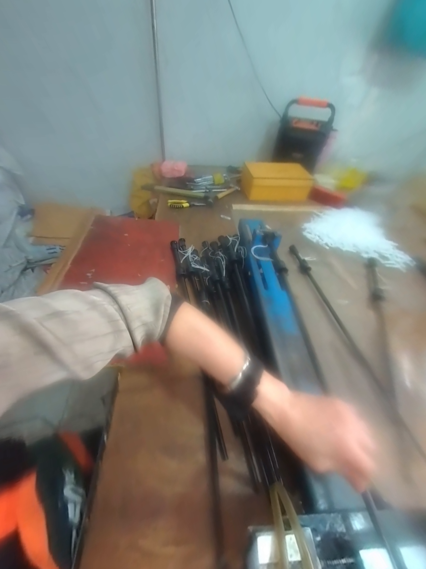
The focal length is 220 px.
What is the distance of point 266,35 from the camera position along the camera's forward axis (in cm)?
105.3

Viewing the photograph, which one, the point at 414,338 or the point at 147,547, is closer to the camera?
the point at 147,547

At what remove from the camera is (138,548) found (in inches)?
11.33

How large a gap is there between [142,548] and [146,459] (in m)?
0.093

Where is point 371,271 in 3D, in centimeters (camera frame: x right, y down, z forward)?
(50.8, -4.2, 69.9)

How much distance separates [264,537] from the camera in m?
0.199

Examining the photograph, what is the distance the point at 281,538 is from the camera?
0.198m

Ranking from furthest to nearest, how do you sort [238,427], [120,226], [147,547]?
[120,226], [238,427], [147,547]

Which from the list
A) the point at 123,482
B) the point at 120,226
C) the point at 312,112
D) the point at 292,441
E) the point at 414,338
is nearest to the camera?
the point at 292,441

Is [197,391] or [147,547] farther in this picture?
[197,391]

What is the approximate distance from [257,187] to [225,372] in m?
0.886

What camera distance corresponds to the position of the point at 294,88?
1.331 metres

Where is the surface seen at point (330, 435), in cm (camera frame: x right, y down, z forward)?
(13.2, 16.8, 24.3)

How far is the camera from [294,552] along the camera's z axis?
0.636ft

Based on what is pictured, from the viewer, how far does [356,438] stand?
240 millimetres

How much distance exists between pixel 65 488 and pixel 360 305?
750 mm

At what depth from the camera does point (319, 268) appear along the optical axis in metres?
0.694

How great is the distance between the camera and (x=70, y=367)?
183mm

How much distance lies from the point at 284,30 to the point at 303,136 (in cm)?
53.1

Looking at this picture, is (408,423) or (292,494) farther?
(408,423)

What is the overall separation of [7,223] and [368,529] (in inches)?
62.08

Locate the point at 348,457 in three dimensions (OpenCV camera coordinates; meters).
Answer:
(0.146, 0.187, 0.236)

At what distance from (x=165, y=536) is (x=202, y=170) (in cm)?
138.7
